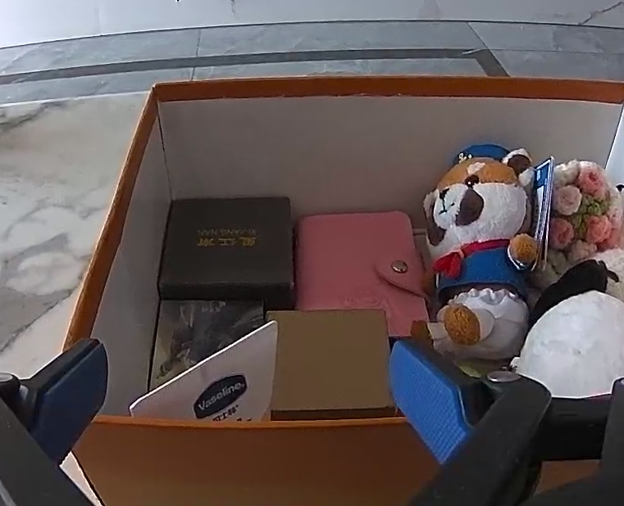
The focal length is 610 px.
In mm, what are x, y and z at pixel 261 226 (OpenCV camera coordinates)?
(-29, -16, 359)

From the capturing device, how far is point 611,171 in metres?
0.371

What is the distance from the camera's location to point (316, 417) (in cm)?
25.9

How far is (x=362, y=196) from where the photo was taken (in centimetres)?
38.5

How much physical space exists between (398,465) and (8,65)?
169.8 cm

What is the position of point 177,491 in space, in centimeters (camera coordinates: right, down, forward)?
(-4.6, 8.6, 20.3)

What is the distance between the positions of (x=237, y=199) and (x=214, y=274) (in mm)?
65

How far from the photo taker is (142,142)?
0.975 feet

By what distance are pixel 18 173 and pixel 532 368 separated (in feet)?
1.350

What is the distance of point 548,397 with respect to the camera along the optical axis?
0.318 feet

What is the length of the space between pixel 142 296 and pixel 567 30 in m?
1.804

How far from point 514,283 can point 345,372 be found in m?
0.097

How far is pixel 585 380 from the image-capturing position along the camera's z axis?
24.5 cm

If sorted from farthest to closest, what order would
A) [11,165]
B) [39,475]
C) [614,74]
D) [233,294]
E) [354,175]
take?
[614,74] → [11,165] → [354,175] → [233,294] → [39,475]

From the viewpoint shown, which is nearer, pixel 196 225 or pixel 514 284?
pixel 514 284

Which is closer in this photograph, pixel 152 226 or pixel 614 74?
pixel 152 226

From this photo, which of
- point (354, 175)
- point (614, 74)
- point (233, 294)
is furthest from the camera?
point (614, 74)

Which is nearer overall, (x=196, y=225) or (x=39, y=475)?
(x=39, y=475)

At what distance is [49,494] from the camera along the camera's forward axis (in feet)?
0.214

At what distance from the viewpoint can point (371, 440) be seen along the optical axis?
0.591 ft

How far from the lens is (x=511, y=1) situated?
1.668 metres

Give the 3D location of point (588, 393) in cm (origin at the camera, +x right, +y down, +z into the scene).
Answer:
(12.0, 6.2, 24.2)

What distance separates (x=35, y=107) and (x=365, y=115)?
361 millimetres
